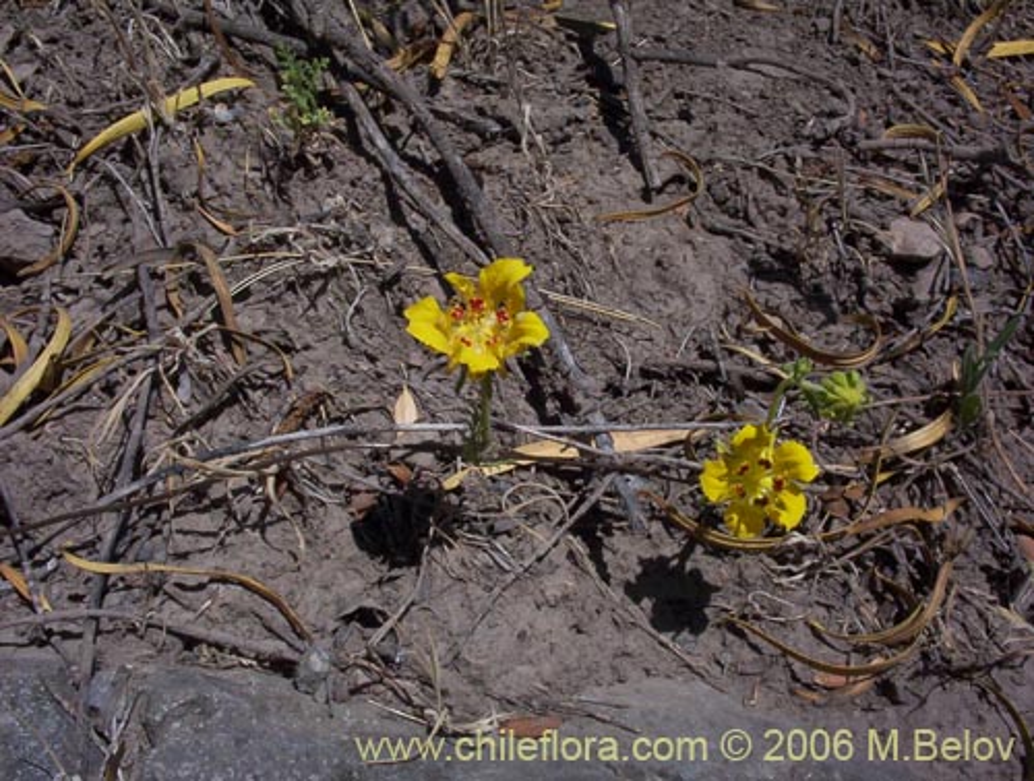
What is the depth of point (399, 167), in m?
0.628
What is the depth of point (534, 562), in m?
0.473
